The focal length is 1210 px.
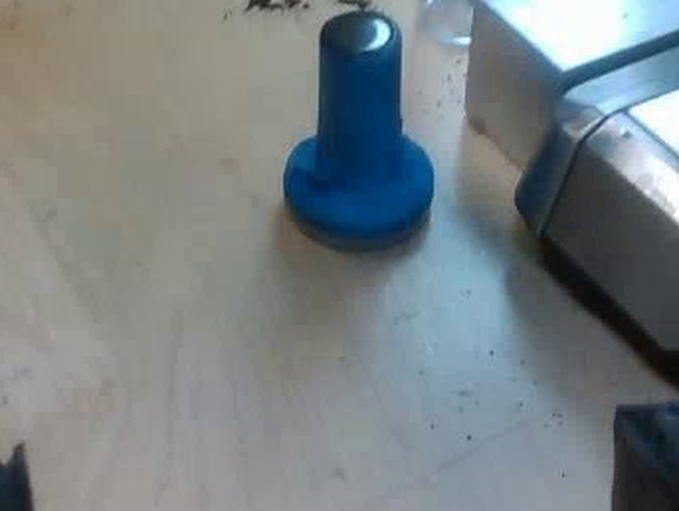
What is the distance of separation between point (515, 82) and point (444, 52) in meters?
0.072

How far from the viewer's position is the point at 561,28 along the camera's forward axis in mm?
397

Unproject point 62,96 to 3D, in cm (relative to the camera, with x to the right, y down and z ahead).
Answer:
(-10.5, -6.0, 45.5)

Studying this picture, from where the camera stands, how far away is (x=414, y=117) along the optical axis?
1.461 feet

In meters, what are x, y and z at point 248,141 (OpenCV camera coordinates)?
(-0.033, -0.041, 0.435)

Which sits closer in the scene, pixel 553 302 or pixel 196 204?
pixel 553 302

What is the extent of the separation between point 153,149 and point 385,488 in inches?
6.47

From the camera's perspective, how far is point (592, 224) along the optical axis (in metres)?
0.358

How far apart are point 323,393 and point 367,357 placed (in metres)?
0.019

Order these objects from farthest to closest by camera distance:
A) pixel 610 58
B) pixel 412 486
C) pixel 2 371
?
pixel 610 58 > pixel 2 371 > pixel 412 486

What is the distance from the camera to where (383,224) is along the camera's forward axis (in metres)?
0.390

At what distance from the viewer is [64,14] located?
1.617 ft

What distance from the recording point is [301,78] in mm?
462

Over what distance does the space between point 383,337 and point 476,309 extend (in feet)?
0.103

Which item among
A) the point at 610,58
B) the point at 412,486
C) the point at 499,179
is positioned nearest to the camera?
the point at 412,486

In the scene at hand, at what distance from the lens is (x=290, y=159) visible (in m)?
0.412

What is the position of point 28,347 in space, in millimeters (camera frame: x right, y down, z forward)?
(-95, 28, 367)

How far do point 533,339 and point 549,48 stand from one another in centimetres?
9.5

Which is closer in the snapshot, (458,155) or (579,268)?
(579,268)

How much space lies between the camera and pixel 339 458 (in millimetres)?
338

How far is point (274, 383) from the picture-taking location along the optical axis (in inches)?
14.04

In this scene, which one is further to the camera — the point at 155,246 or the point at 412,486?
the point at 155,246

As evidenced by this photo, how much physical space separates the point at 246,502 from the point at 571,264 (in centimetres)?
13.4
